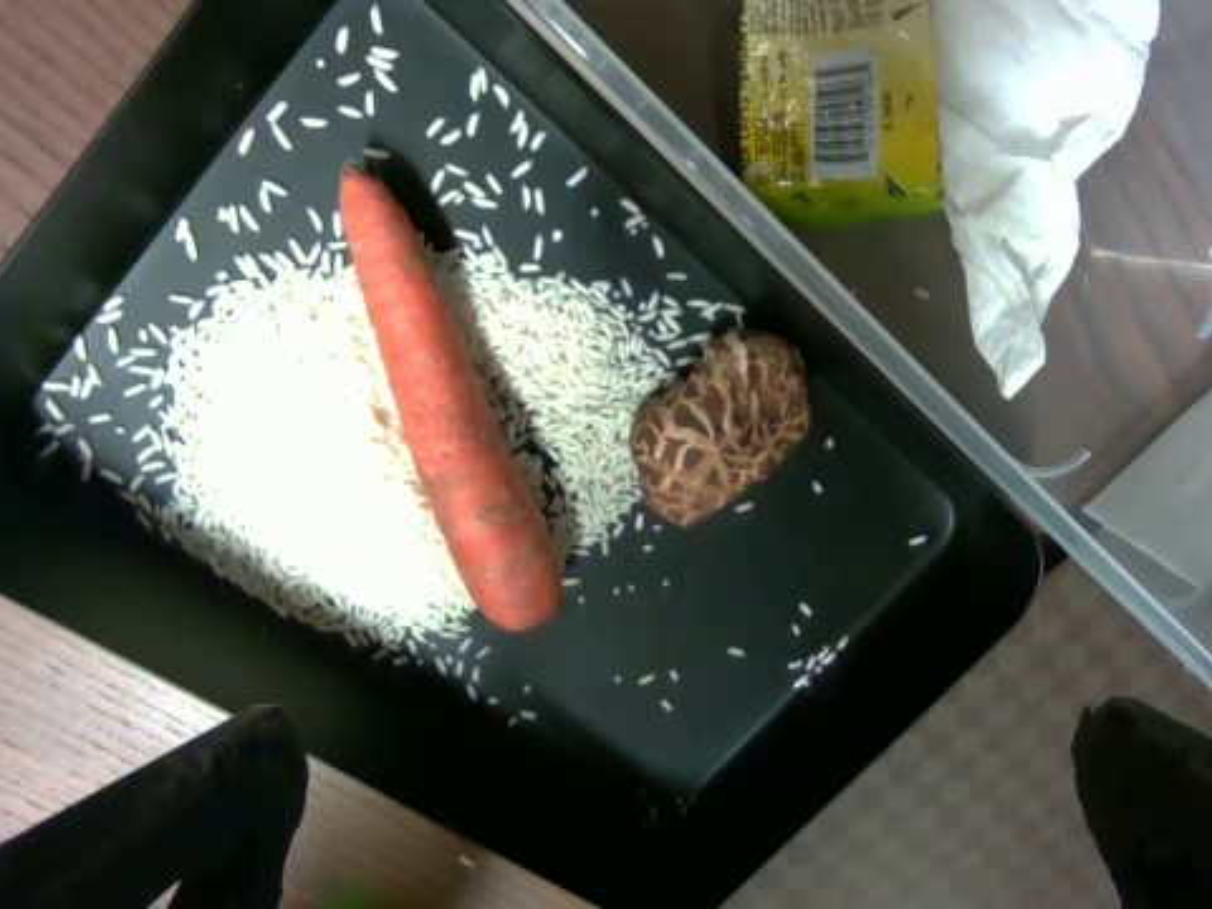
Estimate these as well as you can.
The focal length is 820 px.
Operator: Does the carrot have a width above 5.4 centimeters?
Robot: no
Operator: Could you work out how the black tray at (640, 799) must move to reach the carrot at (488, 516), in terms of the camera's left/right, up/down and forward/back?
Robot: 4 centimeters left, then 11 centimeters up, then 8 centimeters back
